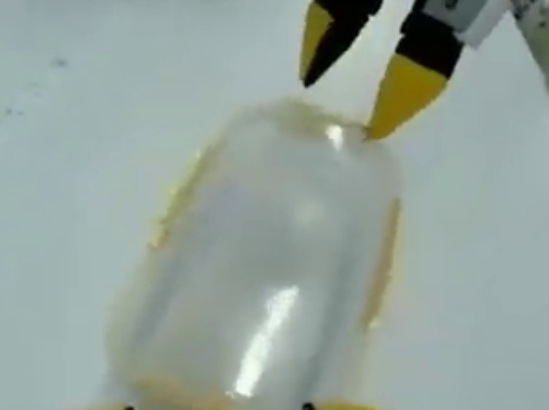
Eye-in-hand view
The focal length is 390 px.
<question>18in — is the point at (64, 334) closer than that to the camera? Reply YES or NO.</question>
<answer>YES.</answer>
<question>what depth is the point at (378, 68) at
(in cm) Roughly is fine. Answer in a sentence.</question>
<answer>Looking through the camera, the point at (378, 68) is about 39cm away.</answer>
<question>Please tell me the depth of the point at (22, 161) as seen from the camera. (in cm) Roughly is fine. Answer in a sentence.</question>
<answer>The camera is separated from the point at (22, 161) by 26cm.</answer>
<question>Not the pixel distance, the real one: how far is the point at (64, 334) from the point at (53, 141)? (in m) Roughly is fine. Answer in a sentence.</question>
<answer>The point at (64, 334) and the point at (53, 141) are 0.16m apart.</answer>
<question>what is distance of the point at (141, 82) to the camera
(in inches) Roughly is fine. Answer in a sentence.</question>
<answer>Along the camera's viewing axis, the point at (141, 82) is 13in out.</answer>
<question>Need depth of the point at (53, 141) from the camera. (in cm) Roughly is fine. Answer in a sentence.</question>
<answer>Looking through the camera, the point at (53, 141) is about 27cm away.</answer>
